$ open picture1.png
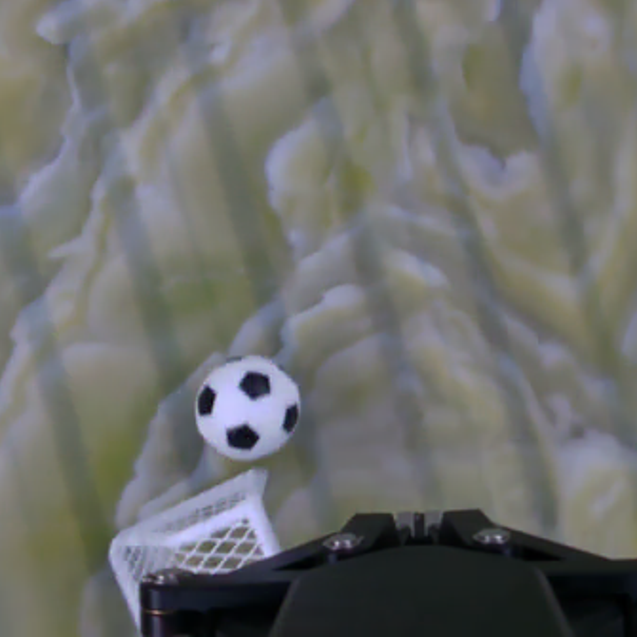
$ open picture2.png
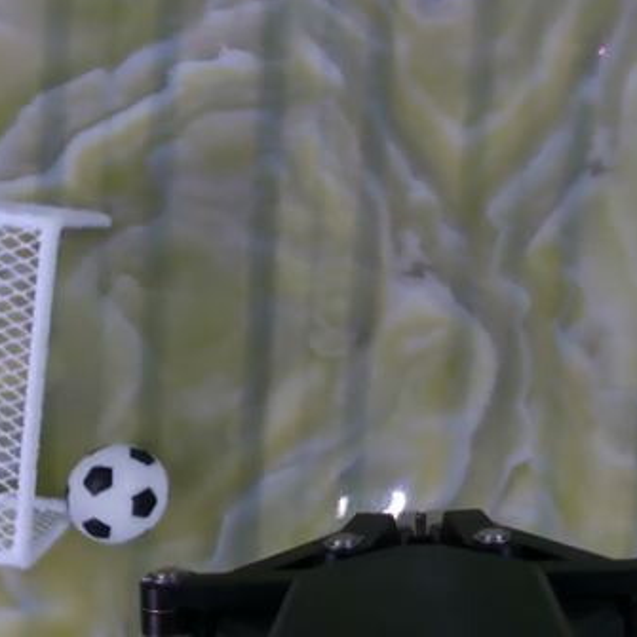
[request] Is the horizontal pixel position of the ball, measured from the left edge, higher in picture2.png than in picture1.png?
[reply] no
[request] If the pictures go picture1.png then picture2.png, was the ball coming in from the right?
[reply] yes
